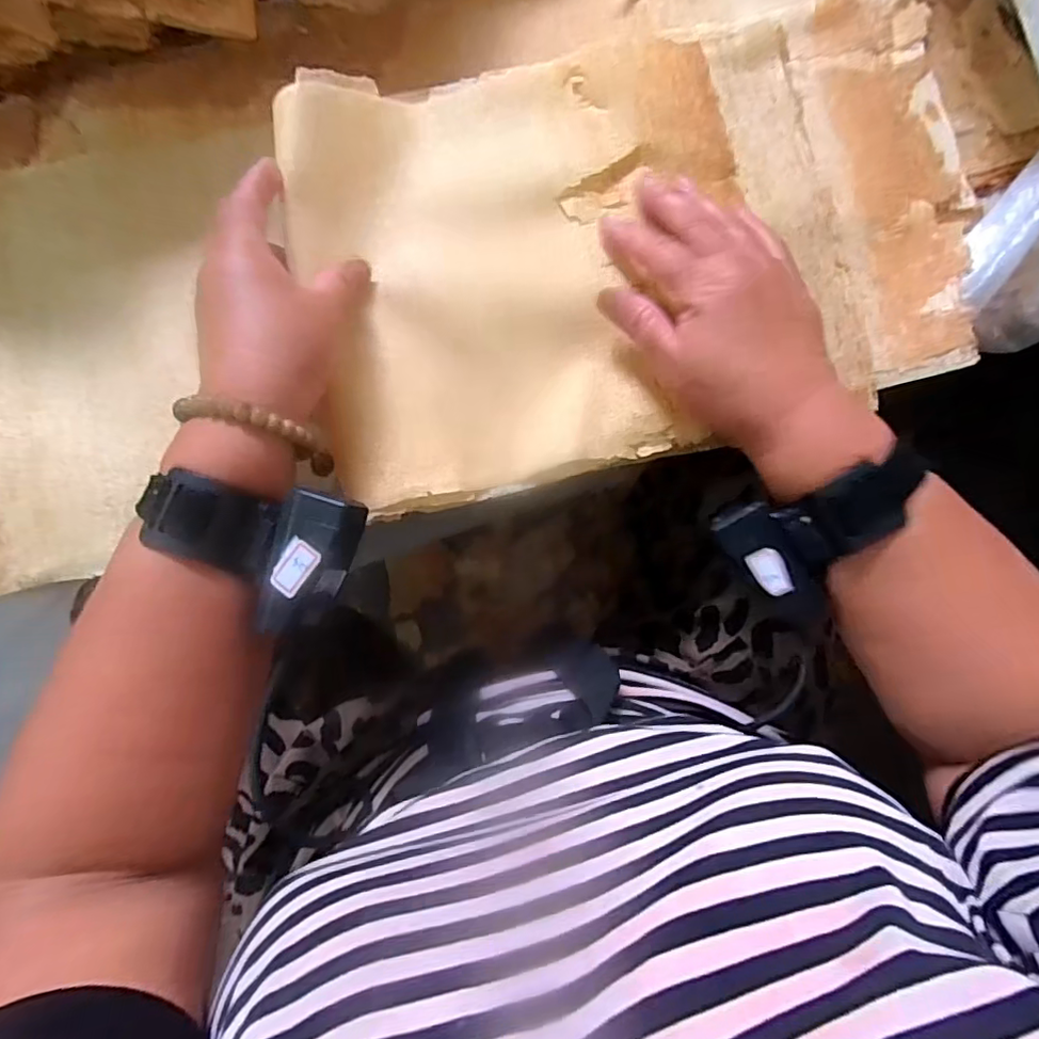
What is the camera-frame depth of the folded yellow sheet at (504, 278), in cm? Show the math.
Edges: (504, 69), (504, 495)
Actual span across the line of sight ~ 25.8 cm
Span in the image = 495 - 69 = 426 px
Focal length ~ 600 px
Distance = focal length * actual span / span in the image = 600 * 25.8 / 426 = 36.3 cm
